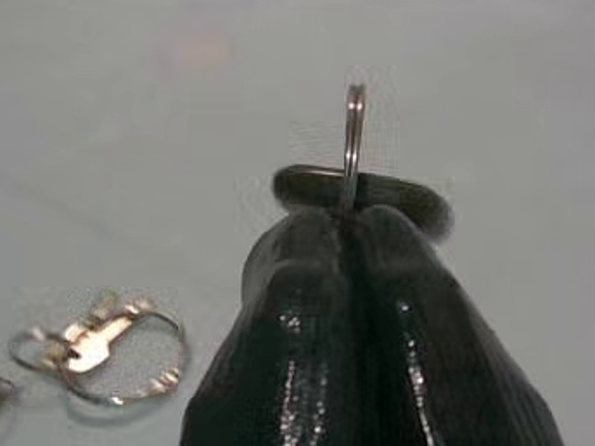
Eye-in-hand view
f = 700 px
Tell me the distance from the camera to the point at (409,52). It's 410 mm away.
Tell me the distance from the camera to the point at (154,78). It's 423 mm away.
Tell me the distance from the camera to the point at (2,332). It's 224 mm away.
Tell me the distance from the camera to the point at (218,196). It's 286 mm away.
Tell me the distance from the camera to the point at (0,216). It's 296 mm away.
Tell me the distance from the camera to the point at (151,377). It's 200 mm away.
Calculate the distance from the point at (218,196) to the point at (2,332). Close to 99 mm.
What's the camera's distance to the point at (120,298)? Roughly 232 mm.
